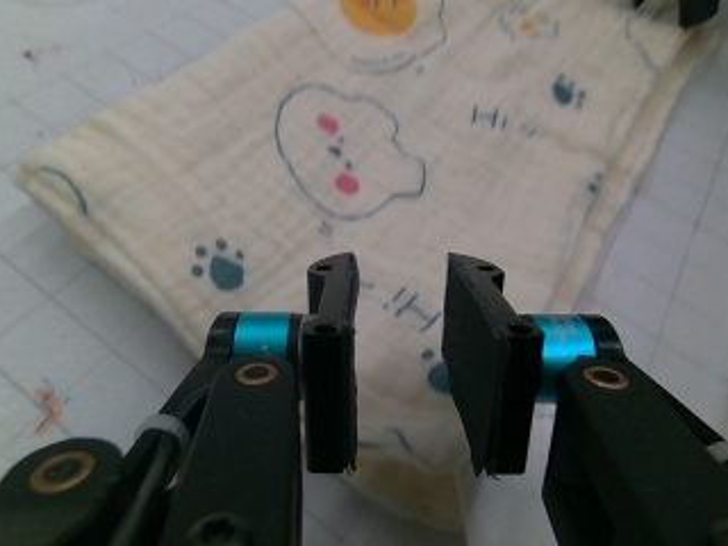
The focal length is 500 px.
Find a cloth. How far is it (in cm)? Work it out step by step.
Location: (401, 130)
Edges: (224, 43), (588, 276)
Size in pixels = √((588 - 224)² + (276 - 43)²) = 432 px
Actual size ≈ 15.6 cm
Depth = focal length × actual size / size in pixels = 500 × 15.6 / 432 = 18.1 cm
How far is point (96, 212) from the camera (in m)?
0.134
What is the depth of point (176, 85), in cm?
17.2
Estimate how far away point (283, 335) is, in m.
0.081
